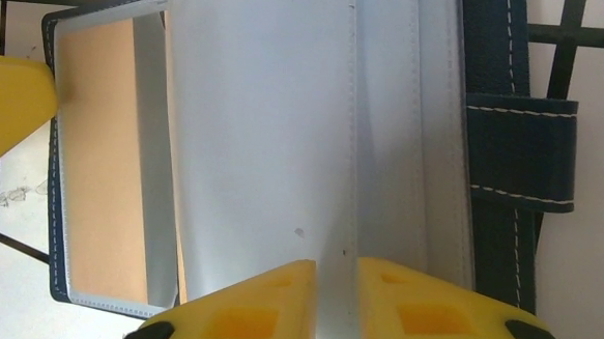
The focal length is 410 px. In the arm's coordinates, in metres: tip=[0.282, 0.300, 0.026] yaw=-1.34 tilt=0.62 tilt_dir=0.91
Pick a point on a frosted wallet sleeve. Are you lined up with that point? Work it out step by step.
Frosted wallet sleeve: at (266, 114)
Going straight down, the gripper lands at: (339, 278)
Offset right in the image ≈ -0.017 m
Offset up in the image ≈ 0.038 m
Image right, in the arm's axes = (cos(yaw), sin(yaw)) = (cos(-1.34), sin(-1.34)) = (0.229, -0.973)
Image up, in the arm's axes = (-sin(yaw), cos(yaw)) = (0.973, 0.229)
Move = offset right · image right + offset up · image up = -0.017 · (0.229, -0.973) + 0.038 · (0.973, 0.229) = (0.033, 0.025) m
New position = tip + move = (0.282, 0.300) + (0.033, 0.025) = (0.315, 0.325) m
Length of the move = √(0.033² + 0.025²) = 0.041 m
Lined up (within 0.02 m)? 0.041 ≥ 0.02, so no
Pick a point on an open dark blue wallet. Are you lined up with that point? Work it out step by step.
Open dark blue wallet: at (494, 31)
Going straight down, the gripper lands at: (339, 278)
Offset right in the image ≈ 0.034 m
Offset up in the image ≈ 0.055 m
Image right, in the arm's axes = (cos(yaw), sin(yaw)) = (cos(-1.34), sin(-1.34)) = (0.229, -0.973)
Image up, in the arm's axes = (-sin(yaw), cos(yaw)) = (0.973, 0.229)
Move = offset right · image right + offset up · image up = 0.034 · (0.229, -0.973) + 0.055 · (0.973, 0.229) = (0.061, -0.020) m
New position = tip + move = (0.282, 0.300) + (0.061, -0.020) = (0.343, 0.280) m
Length of the move = √(0.061² + (-0.020)²) = 0.064 m
Lined up (within 0.02 m)? 0.064 ≥ 0.02, so no
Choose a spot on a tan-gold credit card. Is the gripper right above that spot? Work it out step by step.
Tan-gold credit card: at (95, 156)
Going straight down, the gripper lands at: (339, 278)
Offset right in the image ≈ -0.082 m
Offset up in the image ≈ 0.027 m
Image right, in the arm's axes = (cos(yaw), sin(yaw)) = (cos(-1.34), sin(-1.34)) = (0.229, -0.973)
Image up, in the arm's axes = (-sin(yaw), cos(yaw)) = (0.973, 0.229)
Move = offset right · image right + offset up · image up = -0.082 · (0.229, -0.973) + 0.027 · (0.973, 0.229) = (0.007, 0.086) m
New position = tip + move = (0.282, 0.300) + (0.007, 0.086) = (0.289, 0.386) m
Length of the move = √(0.007² + 0.086²) = 0.086 m
Lined up (within 0.02 m)? 0.086 ≥ 0.02, so no
